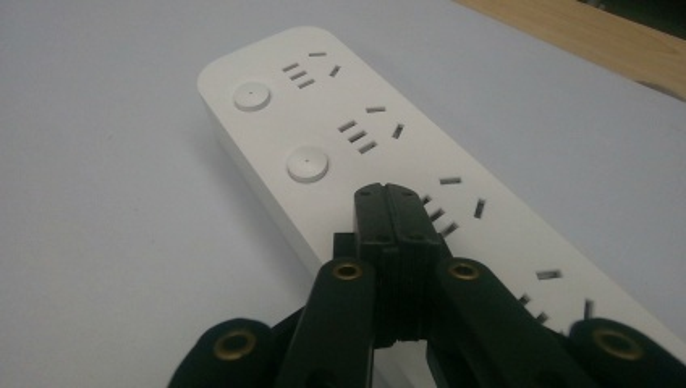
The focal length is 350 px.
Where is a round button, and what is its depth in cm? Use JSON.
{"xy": [308, 159], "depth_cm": 12.3}
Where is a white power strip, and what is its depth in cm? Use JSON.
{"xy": [324, 133], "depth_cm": 13.1}
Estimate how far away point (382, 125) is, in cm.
13.3
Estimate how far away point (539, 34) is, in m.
0.240
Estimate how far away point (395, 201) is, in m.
0.088
